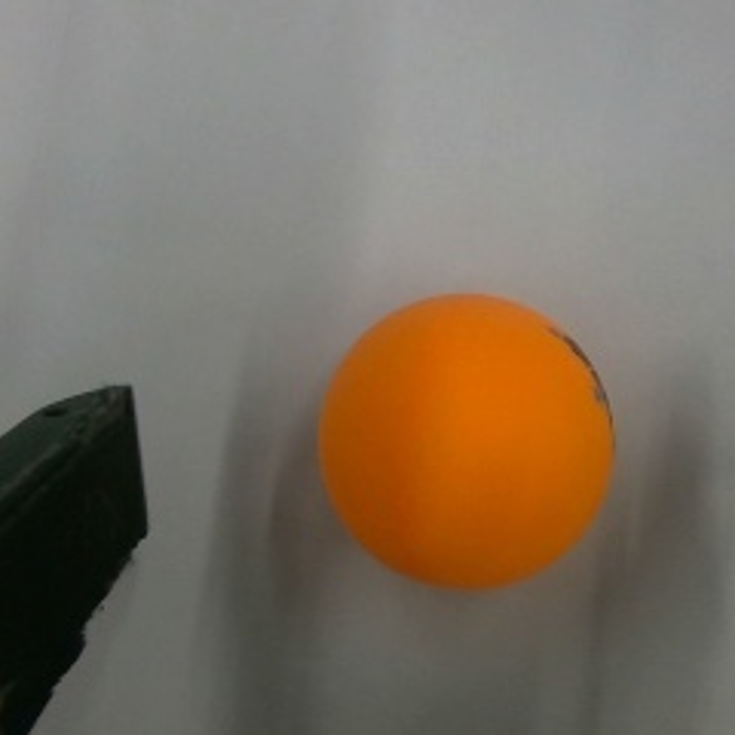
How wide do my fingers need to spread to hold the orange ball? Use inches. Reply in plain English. Maybe 1.5 inches.
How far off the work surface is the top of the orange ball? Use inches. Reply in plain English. Its top is 1.5 inches up.
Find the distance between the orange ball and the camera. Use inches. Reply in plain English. 3.1 inches from the camera.
